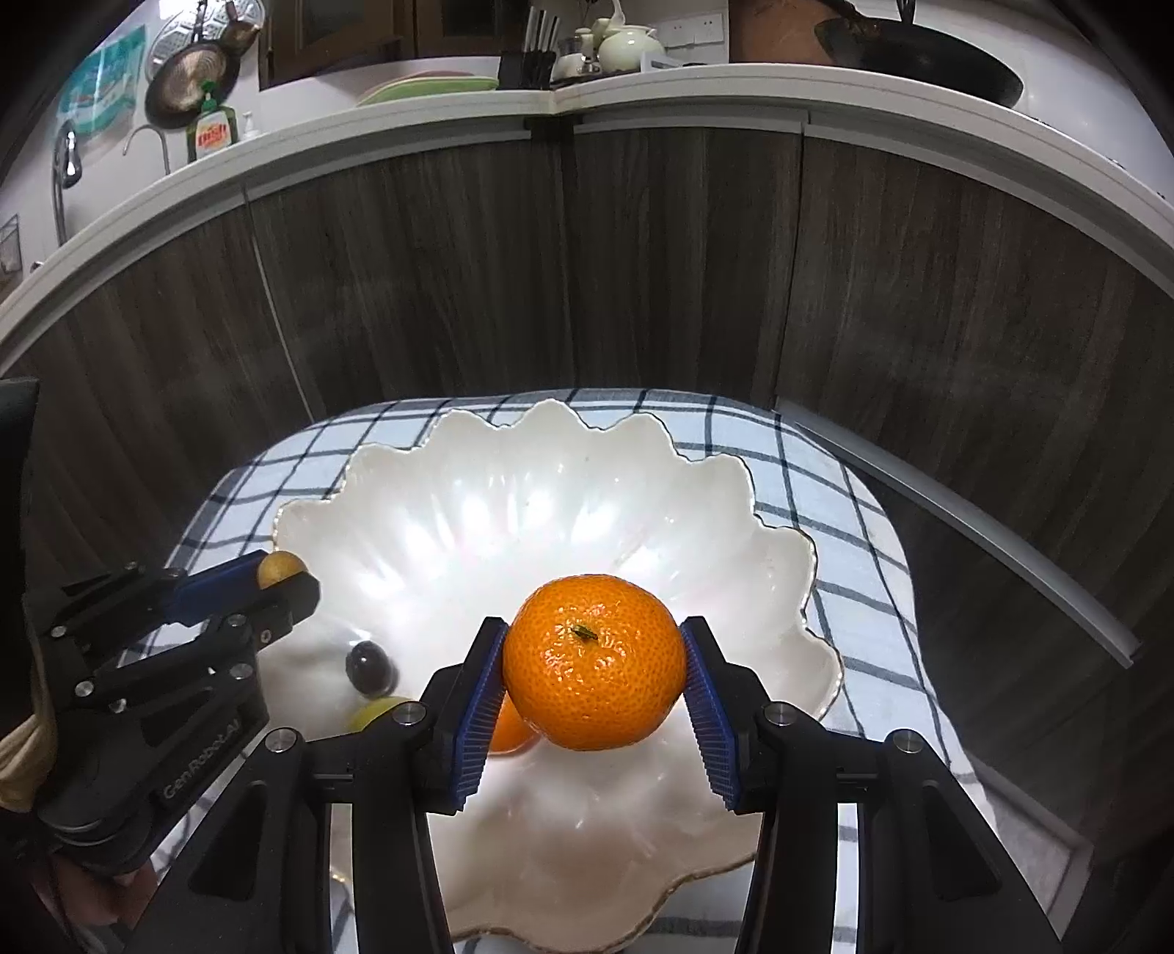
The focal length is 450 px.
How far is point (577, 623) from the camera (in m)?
0.10
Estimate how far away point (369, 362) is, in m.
0.53
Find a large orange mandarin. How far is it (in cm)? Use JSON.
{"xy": [593, 654], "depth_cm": 9.5}
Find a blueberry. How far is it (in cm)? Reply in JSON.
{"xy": [373, 674], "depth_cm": 19.4}
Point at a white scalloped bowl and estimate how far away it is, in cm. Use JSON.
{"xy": [569, 849], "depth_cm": 14.4}
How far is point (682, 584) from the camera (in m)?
0.24
